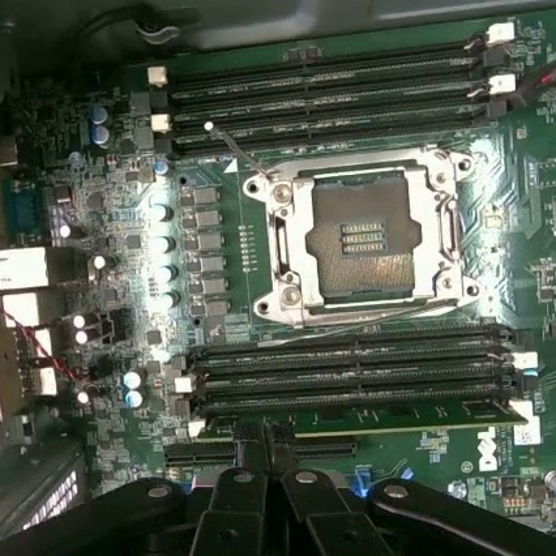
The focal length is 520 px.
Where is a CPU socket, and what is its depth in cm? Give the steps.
Location: (366, 222)
Endpoints: (270, 246), (458, 228)
Apparent size = sqrt((458 - 270)^2 + (246 - 228)^2) = 189 px
Actual size ≈ 8.3 cm
Distance = focal length * actual size / apparent size = 520 * 8.3 / 189 = 22.8 cm
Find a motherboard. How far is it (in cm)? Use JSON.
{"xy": [347, 242], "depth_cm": 23.2}
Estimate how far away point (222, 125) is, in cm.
23.2
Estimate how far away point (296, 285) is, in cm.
23.3
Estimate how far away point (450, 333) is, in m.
0.229
